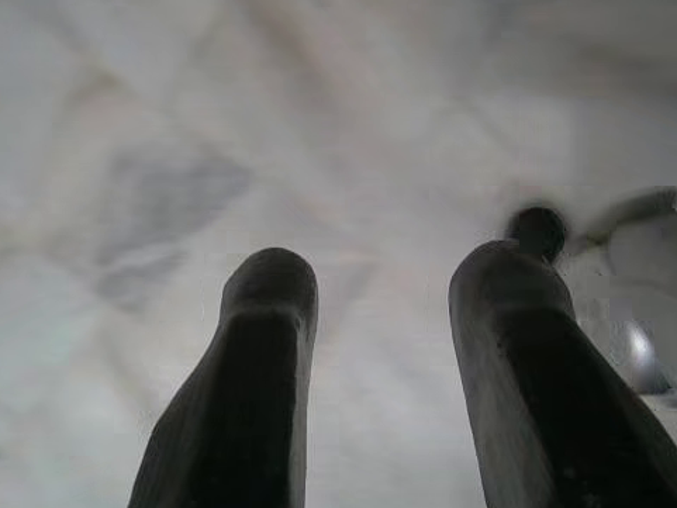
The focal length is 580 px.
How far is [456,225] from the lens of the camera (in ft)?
1.905

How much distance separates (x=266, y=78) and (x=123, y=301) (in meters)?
0.315

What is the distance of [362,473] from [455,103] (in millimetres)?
412

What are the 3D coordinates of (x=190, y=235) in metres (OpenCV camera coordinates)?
(-0.163, -0.020, 0.640)

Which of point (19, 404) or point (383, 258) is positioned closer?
point (383, 258)

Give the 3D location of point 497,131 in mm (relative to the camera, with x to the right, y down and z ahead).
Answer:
(154, -119, 559)

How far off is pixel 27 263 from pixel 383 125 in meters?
0.490

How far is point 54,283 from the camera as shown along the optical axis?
2.381 ft

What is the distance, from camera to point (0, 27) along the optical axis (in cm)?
76.2

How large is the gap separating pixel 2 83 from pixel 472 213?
0.632m

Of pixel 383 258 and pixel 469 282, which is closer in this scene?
pixel 469 282

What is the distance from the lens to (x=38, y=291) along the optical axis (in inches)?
28.96

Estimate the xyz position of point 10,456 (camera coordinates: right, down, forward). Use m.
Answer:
(-0.441, 0.273, 0.777)

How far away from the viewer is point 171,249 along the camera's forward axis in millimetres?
652

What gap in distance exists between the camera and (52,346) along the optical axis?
74.0 cm

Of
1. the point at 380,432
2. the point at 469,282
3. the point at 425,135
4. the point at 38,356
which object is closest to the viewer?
the point at 469,282

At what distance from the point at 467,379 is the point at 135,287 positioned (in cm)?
64.4

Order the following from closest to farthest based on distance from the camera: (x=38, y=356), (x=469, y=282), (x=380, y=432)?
(x=469, y=282)
(x=380, y=432)
(x=38, y=356)

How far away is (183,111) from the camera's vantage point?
62.6 cm

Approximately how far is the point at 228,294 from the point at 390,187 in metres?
0.509

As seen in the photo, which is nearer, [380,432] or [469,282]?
[469,282]

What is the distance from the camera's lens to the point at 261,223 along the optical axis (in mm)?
618

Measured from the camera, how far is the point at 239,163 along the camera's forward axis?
24.15 inches
